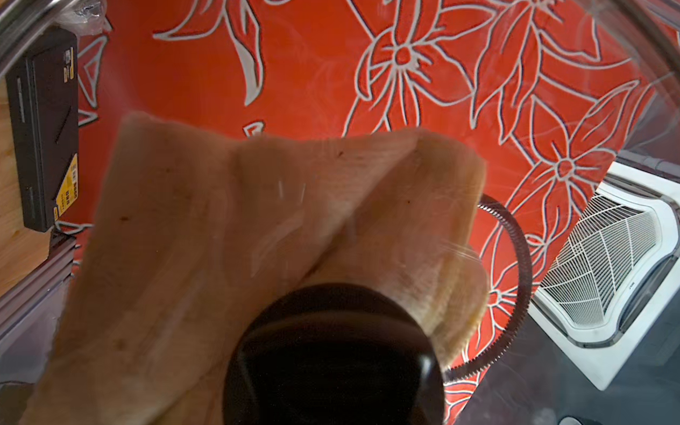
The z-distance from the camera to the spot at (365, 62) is 24 inches.
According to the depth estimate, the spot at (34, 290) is 22 inches from the camera.
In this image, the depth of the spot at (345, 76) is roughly 24 inches.
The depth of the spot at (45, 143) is 17 inches.
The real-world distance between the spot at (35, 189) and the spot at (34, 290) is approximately 8 inches.
